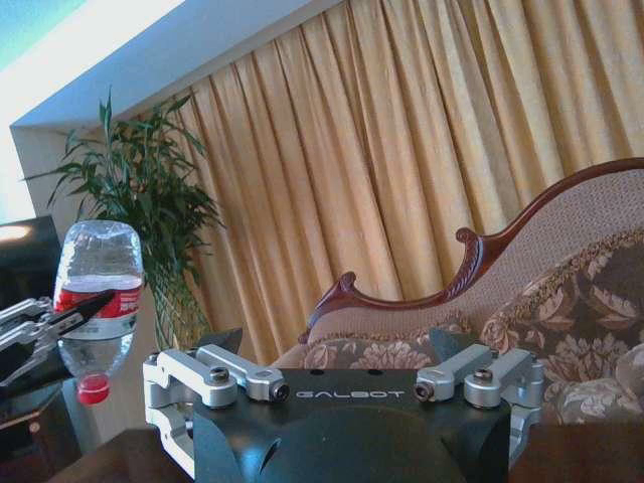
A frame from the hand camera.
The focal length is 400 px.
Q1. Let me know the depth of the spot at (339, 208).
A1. 2.41 meters.

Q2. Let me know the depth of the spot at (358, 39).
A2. 2.22 meters.

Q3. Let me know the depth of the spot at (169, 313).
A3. 2.16 meters.

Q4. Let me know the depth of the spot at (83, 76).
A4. 2.10 meters.

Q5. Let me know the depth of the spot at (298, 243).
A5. 2.56 meters.

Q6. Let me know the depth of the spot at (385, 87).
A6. 2.19 meters.

